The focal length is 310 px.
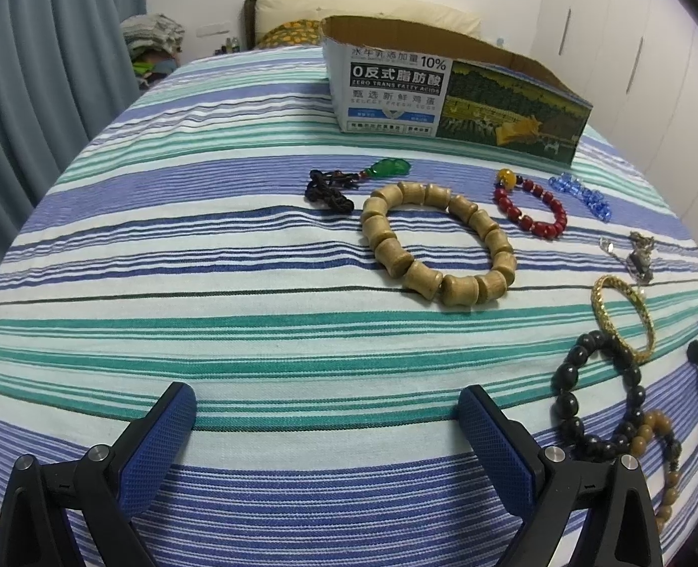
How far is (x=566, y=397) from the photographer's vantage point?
0.106 metres

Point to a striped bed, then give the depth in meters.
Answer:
(177, 277), 0.137 meters

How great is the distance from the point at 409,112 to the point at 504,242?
147mm

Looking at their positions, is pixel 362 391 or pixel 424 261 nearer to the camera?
pixel 362 391

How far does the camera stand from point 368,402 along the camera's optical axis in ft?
0.359

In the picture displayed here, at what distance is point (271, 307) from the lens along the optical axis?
131 millimetres

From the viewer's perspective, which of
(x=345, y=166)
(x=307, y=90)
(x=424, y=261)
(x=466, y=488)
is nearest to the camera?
(x=466, y=488)

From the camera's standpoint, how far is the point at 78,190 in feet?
0.605

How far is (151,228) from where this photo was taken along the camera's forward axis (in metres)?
0.157

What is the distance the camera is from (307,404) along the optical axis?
4.20 inches

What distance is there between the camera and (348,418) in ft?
0.345

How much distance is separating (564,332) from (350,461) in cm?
12.8

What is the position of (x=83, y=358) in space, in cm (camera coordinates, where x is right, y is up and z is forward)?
(-12.3, -3.4, 10.3)

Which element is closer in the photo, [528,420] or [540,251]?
[528,420]

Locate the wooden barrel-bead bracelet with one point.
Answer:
(437, 247)

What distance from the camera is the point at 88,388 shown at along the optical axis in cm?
9.5

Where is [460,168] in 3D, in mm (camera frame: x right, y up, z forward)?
(89, 92, 225)

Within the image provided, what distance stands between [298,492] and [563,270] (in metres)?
0.192

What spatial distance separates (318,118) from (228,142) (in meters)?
0.087
